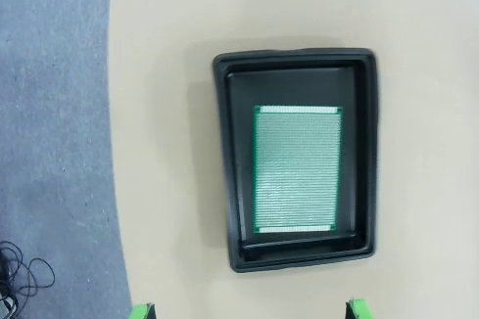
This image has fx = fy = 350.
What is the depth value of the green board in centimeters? 32.2
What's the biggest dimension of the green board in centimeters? 12.0
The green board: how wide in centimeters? 8.1
